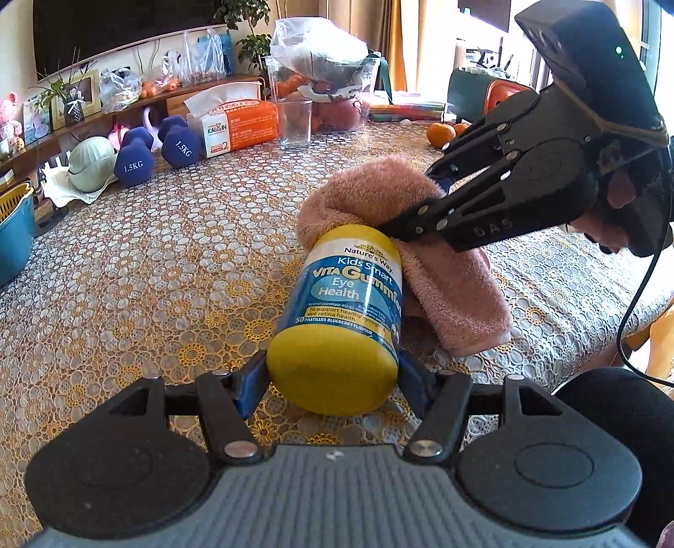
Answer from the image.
(1) position of the yellow bottle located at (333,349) wrt camera, x right, y down, z forward, units cm?
Solution: 0.0, 2.7, 12.2
